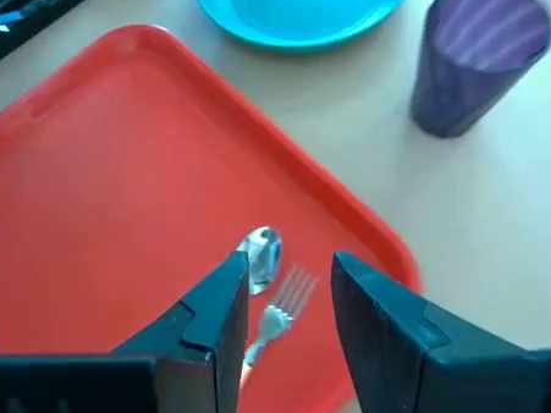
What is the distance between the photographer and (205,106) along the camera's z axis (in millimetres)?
470

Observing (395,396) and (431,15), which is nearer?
(395,396)

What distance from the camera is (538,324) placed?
370 millimetres

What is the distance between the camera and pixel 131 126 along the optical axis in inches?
18.71

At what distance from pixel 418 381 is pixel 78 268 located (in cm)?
43.0

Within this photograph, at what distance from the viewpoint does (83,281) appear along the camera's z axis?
0.414 metres

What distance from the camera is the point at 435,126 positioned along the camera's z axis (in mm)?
417

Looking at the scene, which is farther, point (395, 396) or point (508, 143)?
point (508, 143)

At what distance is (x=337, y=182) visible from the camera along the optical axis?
397 millimetres

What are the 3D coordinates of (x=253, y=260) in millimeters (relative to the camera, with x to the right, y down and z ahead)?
(-21, 53, 385)

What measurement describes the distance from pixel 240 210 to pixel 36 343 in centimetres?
25.0

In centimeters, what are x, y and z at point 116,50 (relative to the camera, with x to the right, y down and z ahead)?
(-20.7, -20.3, 51.0)

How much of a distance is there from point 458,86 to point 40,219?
0.452 m

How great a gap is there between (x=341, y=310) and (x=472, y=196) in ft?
1.216

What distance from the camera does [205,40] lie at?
0.514 meters

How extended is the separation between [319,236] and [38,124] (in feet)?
1.253

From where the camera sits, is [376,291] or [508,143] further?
[508,143]

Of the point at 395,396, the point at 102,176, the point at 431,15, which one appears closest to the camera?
the point at 395,396

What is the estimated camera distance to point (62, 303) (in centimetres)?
40.8

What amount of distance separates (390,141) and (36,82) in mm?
468

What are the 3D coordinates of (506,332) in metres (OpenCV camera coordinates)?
(0.214, 0.117, 0.371)

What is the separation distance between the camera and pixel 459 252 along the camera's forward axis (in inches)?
15.65

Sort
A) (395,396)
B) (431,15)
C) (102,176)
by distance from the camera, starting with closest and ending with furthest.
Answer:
(395,396) < (431,15) < (102,176)
